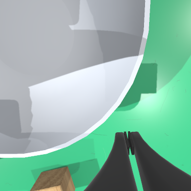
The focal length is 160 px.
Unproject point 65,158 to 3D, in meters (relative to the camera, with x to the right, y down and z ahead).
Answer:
(-0.032, 0.069, 0.177)

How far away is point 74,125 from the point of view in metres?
0.124

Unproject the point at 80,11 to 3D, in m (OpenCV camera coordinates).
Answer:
(-0.012, -0.070, 0.143)

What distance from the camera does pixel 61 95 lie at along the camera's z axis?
150 mm

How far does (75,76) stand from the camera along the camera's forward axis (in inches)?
5.94

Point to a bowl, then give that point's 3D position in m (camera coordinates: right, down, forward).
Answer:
(40,61), at (-0.049, -0.030, 0.155)

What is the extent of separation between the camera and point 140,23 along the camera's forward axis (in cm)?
9.9

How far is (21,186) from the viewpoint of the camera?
188 millimetres

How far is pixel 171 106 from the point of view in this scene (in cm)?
15.7

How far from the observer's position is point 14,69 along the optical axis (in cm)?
15.9

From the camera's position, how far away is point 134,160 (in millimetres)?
172
